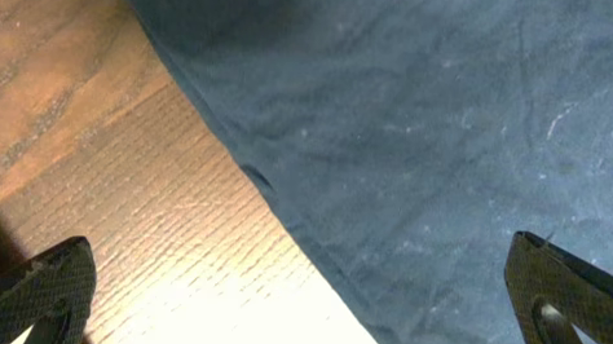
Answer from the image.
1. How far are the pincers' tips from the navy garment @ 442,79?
5.9 inches
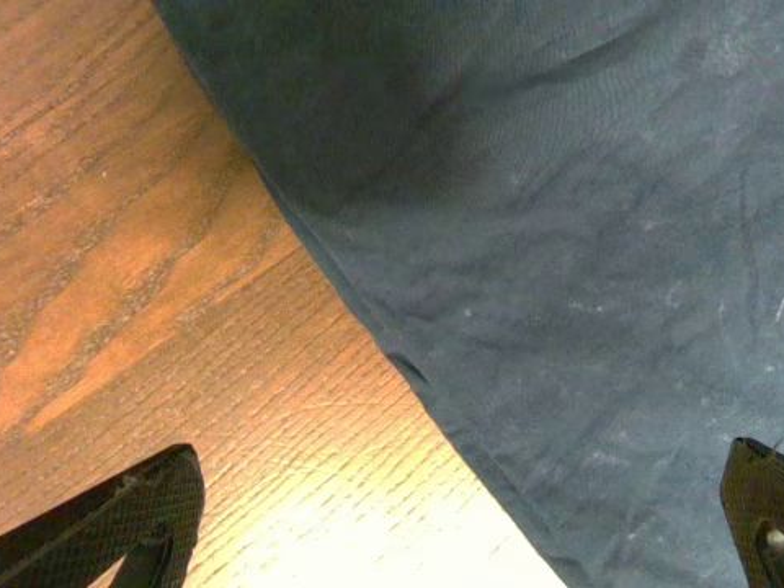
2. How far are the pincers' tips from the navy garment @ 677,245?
6.2 inches
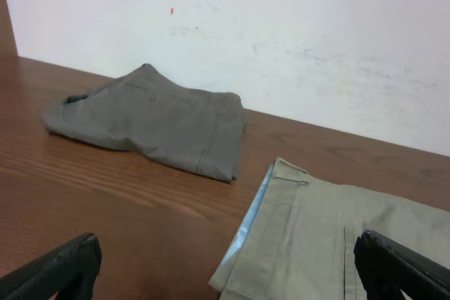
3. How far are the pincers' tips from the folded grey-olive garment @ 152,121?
13.7 inches
